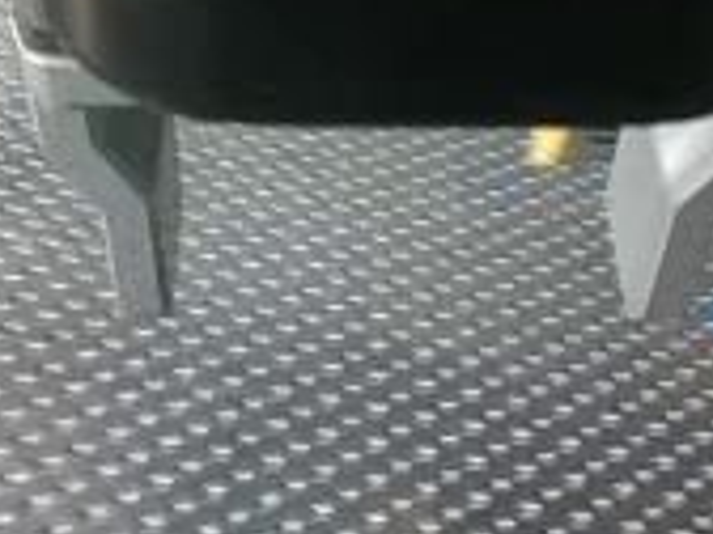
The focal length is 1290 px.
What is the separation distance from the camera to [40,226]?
57.9 centimetres

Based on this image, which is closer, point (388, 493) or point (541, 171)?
point (388, 493)

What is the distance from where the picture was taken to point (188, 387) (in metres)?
0.514

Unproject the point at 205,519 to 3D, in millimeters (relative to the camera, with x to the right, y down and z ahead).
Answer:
(-54, 90, 463)

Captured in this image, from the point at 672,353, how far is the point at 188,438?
234mm

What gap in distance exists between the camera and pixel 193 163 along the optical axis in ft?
2.117

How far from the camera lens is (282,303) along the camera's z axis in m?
0.572

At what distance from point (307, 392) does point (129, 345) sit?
76 mm

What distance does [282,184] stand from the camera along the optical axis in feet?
2.120

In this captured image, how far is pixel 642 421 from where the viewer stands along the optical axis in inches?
21.81

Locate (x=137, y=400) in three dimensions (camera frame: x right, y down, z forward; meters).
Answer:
(-0.086, 0.052, 0.504)

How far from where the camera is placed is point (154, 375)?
1.695 ft

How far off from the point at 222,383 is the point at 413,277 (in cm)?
12.3

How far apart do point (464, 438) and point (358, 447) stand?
0.151 ft

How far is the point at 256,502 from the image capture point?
0.477m

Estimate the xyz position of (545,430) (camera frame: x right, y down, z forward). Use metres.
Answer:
(0.078, 0.067, 0.539)

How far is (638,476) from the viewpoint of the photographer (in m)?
0.529

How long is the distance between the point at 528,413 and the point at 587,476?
39 mm

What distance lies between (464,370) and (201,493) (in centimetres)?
13.9
